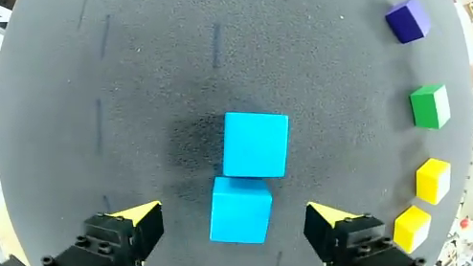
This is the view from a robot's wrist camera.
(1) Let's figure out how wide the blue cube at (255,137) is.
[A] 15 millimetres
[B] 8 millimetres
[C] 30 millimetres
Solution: C
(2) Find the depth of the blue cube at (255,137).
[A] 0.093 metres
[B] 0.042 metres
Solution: A
